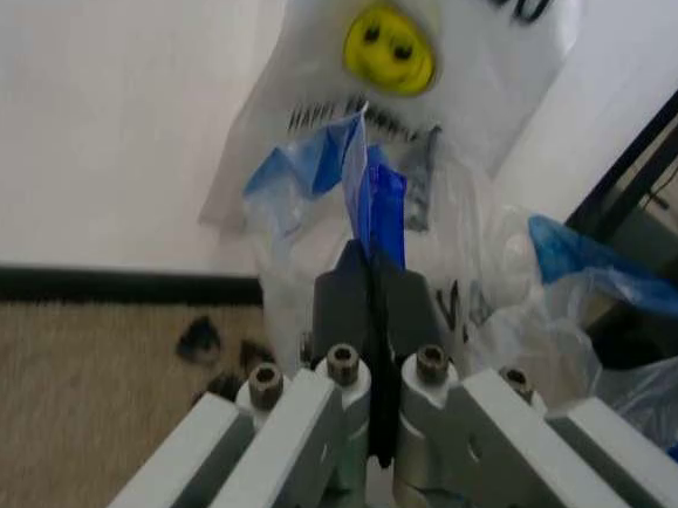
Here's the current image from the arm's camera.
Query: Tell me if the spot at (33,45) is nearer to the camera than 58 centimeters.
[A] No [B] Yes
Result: B
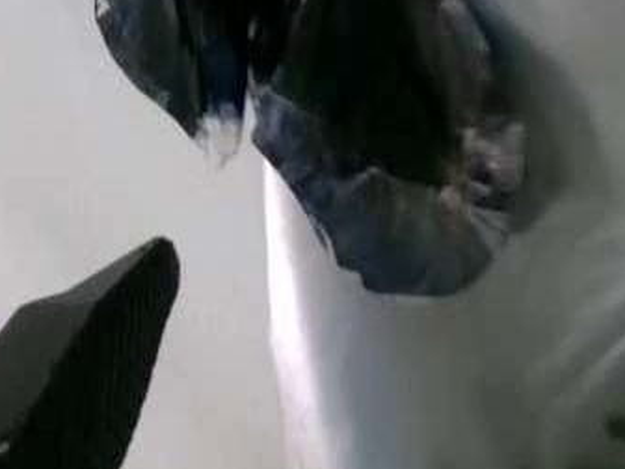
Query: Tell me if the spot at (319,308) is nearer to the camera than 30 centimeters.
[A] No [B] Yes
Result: B
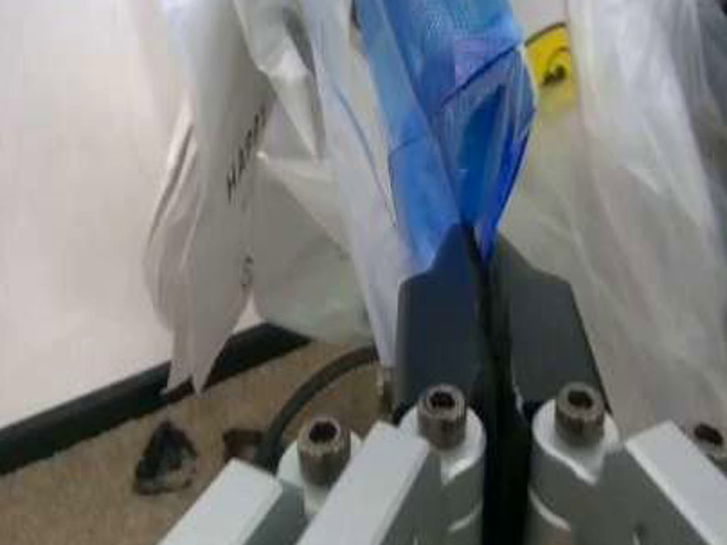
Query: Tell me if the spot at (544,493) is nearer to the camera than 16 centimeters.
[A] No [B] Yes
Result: B
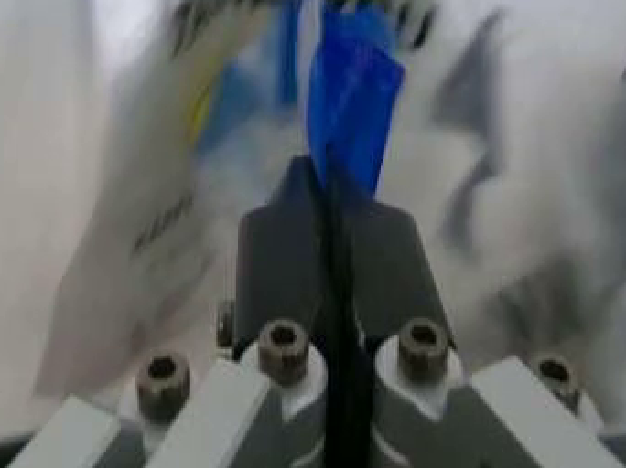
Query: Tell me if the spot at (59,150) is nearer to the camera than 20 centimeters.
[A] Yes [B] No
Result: B
